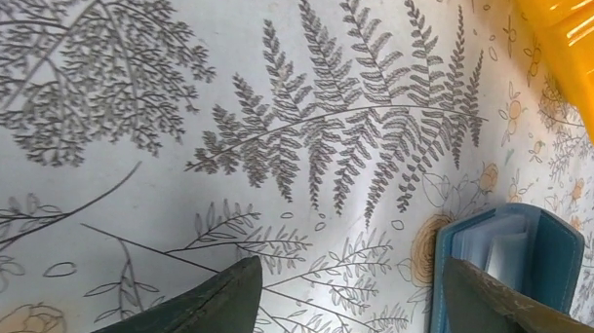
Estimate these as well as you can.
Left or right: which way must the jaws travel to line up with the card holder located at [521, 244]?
In this image, the card holder located at [521, 244] sits on the gripper's right.
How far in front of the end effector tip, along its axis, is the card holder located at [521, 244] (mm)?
Along the tool axis, the card holder located at [521, 244] sits beyond the tool tip by 63 millimeters.
